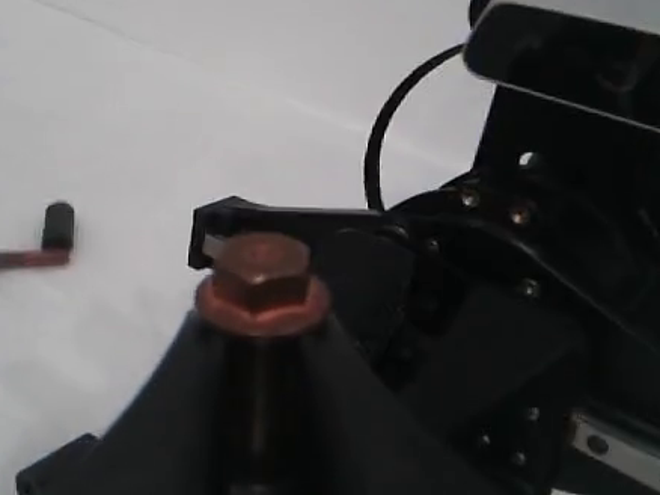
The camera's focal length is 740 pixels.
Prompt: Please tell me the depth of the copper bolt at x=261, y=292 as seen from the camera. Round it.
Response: Depth: 11 cm.

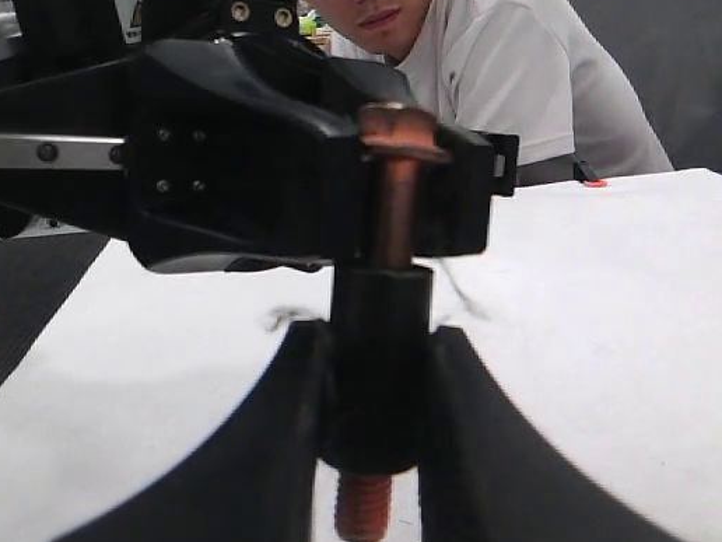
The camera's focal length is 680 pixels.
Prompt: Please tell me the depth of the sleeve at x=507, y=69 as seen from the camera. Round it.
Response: Depth: 71 cm.

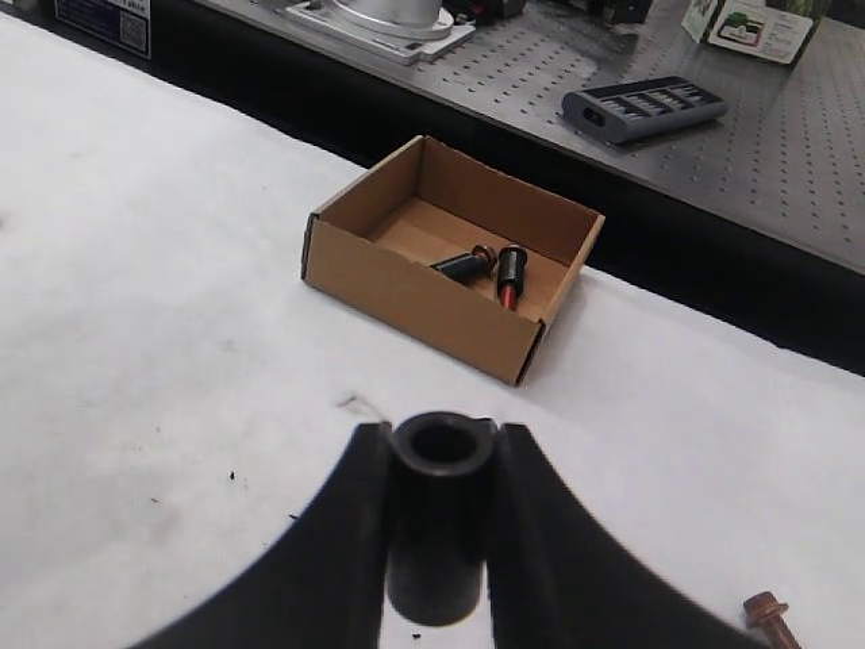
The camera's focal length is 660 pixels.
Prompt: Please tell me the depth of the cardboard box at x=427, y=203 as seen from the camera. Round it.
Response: Depth: 52 cm.

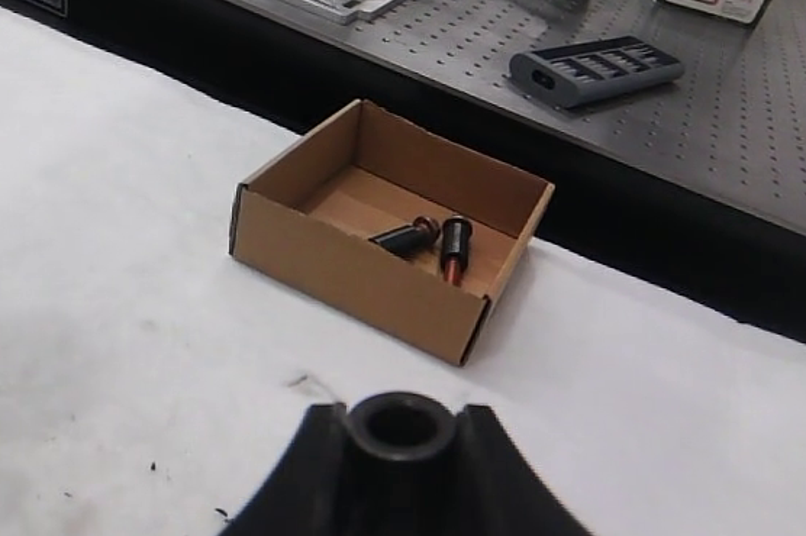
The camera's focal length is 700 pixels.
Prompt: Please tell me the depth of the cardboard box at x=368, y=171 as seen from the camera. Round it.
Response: Depth: 52 cm.

